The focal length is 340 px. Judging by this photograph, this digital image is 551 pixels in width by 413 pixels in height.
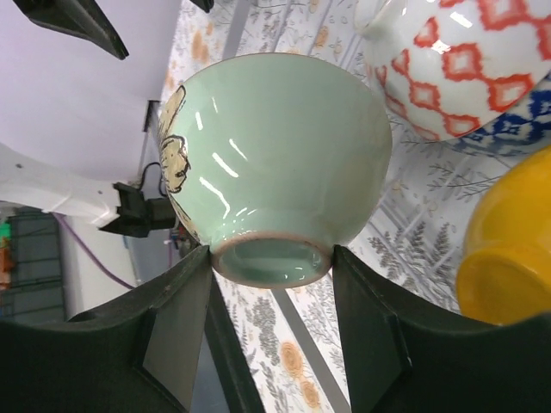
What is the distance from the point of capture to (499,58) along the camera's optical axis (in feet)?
0.41

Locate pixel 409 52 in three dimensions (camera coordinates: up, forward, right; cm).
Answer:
(6.8, 14.5, 5.8)

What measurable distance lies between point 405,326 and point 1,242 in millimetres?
2903

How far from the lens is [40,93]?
0.69 m

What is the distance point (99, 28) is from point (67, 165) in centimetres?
84.1

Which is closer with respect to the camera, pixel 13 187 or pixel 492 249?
pixel 492 249

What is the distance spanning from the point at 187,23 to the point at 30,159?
348 millimetres

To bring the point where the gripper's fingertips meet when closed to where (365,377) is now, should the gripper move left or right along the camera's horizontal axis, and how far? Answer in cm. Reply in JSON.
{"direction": "right", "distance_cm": 2.6}

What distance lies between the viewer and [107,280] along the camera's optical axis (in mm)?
2504

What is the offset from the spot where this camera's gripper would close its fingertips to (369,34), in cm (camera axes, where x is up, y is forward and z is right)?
(10.2, 1.0, 4.6)

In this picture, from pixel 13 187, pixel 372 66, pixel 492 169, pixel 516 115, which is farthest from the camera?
pixel 13 187

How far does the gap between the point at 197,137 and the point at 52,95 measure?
2.445 ft

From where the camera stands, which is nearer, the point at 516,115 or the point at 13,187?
the point at 516,115

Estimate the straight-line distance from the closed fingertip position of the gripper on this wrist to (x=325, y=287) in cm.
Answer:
20.2

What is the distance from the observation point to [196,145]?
132 millimetres

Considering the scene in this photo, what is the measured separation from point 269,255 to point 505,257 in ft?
0.28

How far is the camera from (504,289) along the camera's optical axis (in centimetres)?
11.6

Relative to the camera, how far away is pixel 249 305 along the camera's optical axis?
0.47m

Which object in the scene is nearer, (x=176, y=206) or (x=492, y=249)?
(x=492, y=249)

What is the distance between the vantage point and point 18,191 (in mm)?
437

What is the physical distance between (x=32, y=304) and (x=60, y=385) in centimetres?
266.3

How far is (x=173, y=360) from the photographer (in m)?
0.09

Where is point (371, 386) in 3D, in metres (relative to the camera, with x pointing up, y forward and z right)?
(-0.046, 0.087, 0.025)

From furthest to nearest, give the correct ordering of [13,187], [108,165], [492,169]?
[108,165] > [13,187] > [492,169]

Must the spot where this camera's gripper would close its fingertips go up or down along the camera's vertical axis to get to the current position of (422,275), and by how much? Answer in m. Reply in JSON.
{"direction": "down", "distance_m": 0.029}

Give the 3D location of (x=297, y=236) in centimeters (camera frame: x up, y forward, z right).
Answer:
(-1.0, 12.6, 0.8)

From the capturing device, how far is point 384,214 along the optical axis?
0.27 metres
